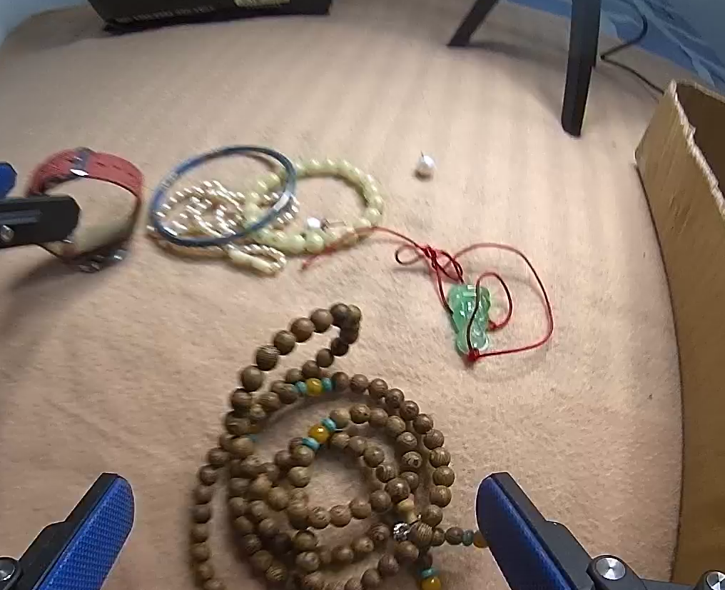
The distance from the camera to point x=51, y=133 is 252 mm.
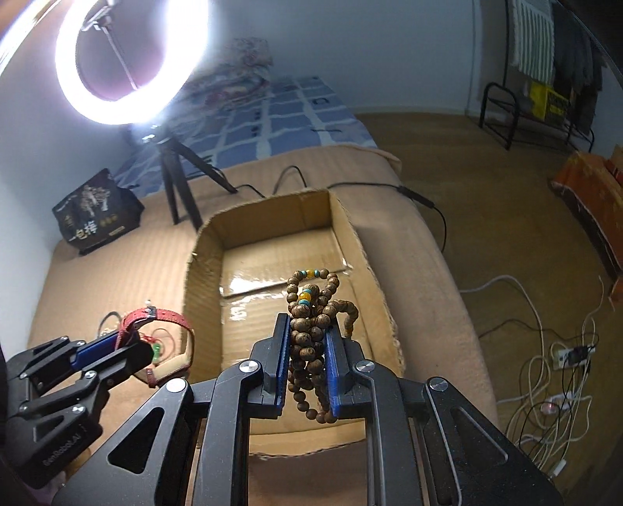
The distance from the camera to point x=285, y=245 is 308 mm.
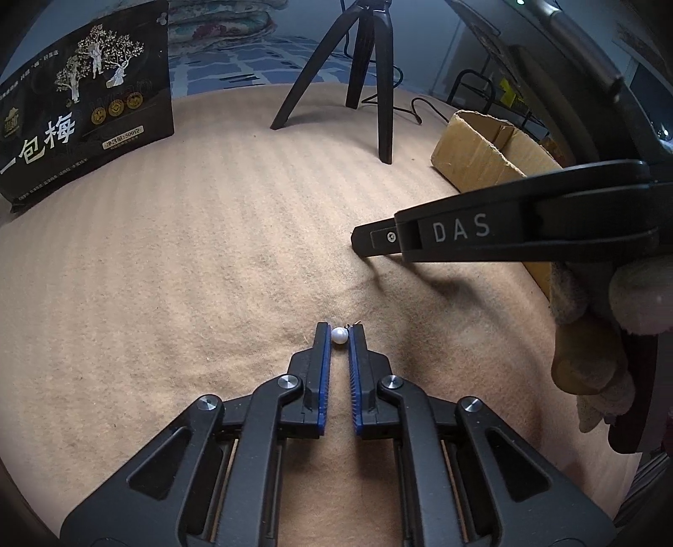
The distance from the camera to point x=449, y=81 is 1539 mm.
